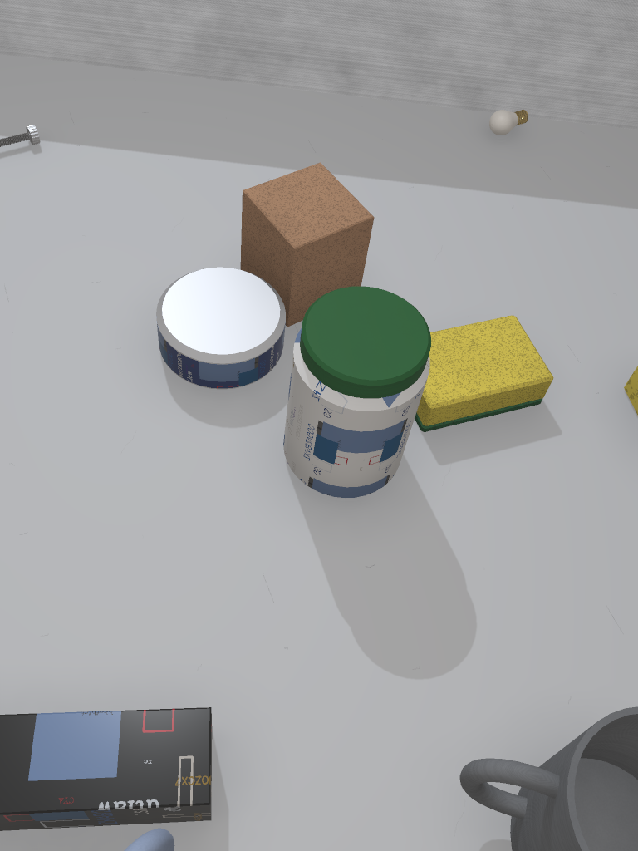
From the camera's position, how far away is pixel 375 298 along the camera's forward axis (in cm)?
45.7

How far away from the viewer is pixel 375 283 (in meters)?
0.626

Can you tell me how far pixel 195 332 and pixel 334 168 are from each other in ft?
0.791

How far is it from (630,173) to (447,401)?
0.344 meters

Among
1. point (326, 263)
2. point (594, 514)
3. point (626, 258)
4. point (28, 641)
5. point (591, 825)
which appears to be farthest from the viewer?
point (626, 258)

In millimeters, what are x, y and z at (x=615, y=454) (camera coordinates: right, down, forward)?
(197, 19, 557)

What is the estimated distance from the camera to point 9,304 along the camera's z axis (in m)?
0.581

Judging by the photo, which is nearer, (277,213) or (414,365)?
(414,365)

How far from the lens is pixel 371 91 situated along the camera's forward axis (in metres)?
1.067

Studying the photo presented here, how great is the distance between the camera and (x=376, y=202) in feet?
2.228

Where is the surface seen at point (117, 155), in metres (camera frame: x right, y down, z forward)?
(-0.164, -0.219, 0.682)

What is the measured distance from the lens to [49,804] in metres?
0.370

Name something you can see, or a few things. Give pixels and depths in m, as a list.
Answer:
- can [221, 327]: 0.541 m
- mug [556, 808]: 0.359 m

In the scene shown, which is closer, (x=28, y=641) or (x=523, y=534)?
(x=28, y=641)

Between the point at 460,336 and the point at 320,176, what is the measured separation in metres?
0.145

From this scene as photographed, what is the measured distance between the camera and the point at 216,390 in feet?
1.825

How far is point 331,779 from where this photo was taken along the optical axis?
424mm

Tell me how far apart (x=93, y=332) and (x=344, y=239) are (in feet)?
0.597
